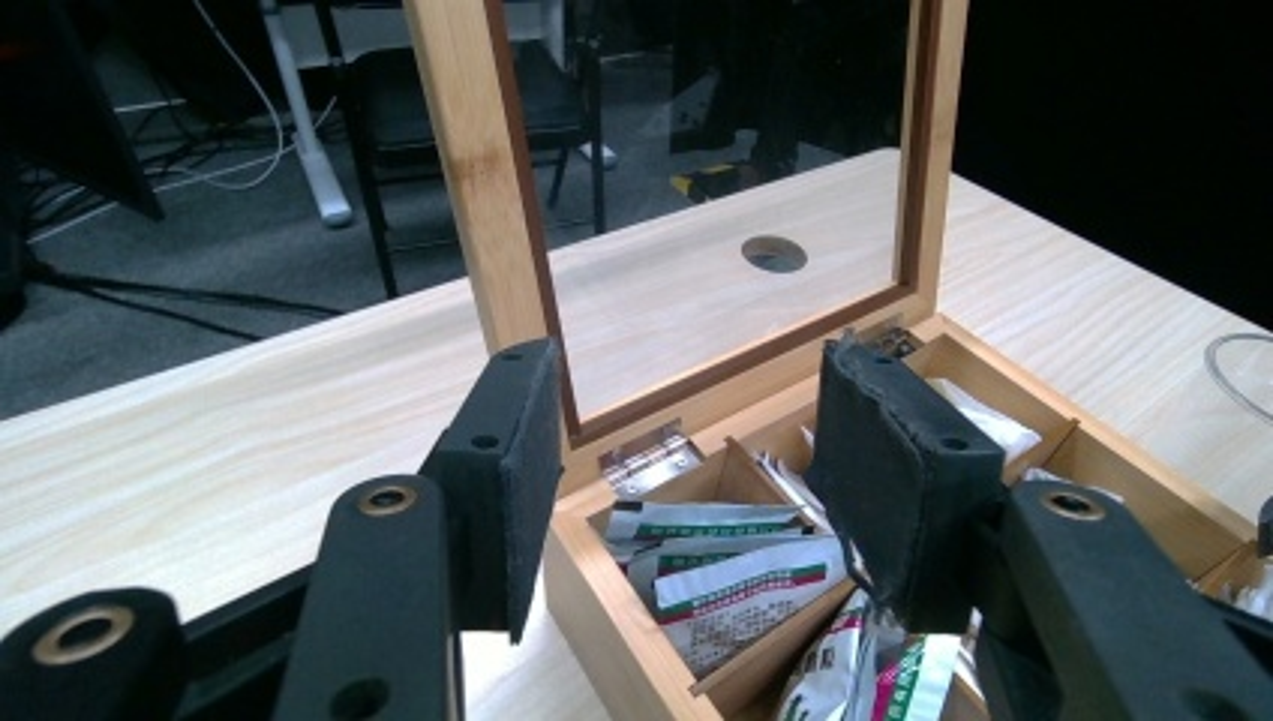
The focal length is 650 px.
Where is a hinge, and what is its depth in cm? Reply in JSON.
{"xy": [656, 458], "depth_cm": 25.3}
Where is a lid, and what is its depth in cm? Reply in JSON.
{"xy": [692, 328], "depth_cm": 25.9}
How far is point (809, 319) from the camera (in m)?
0.29
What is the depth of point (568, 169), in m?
0.20
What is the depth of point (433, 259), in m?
1.52
